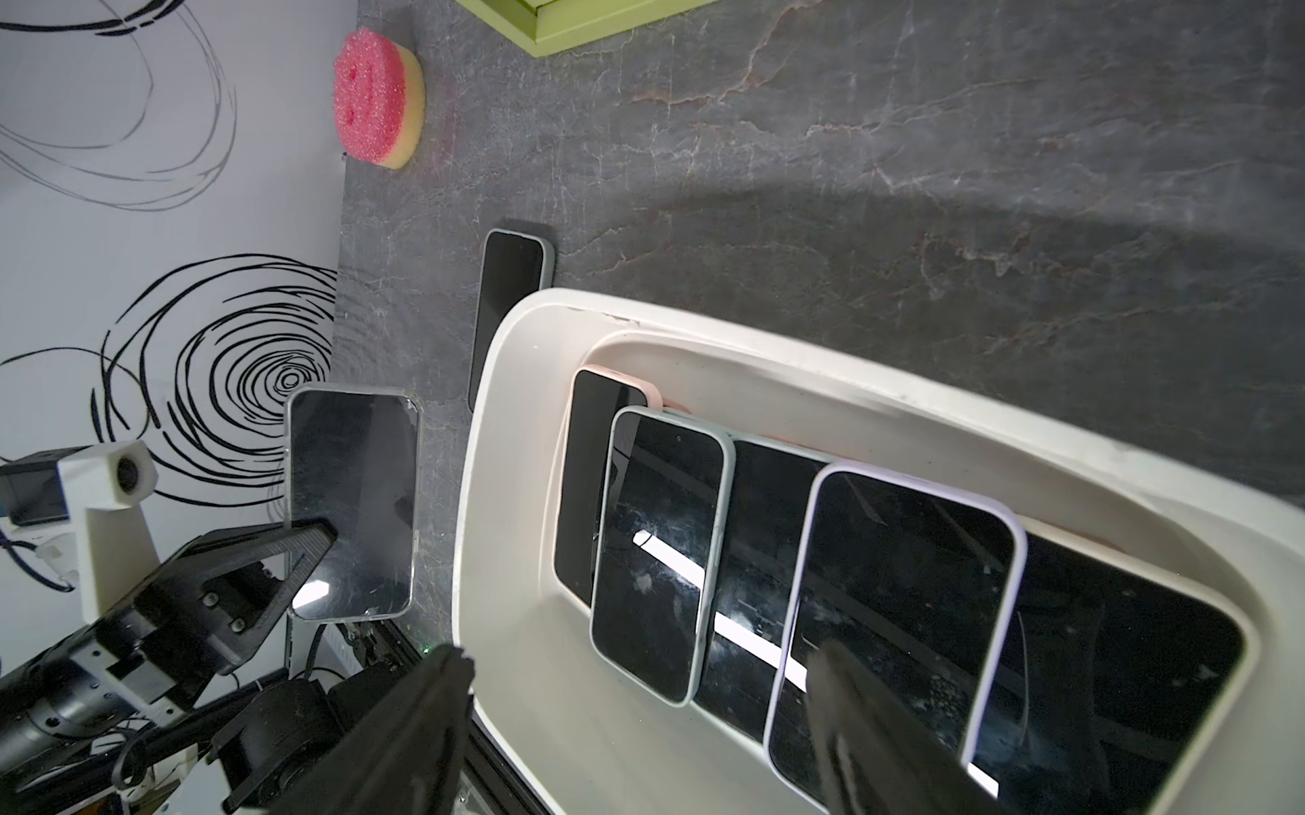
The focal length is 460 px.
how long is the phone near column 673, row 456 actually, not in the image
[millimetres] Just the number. 149
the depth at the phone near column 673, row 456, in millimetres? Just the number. 240
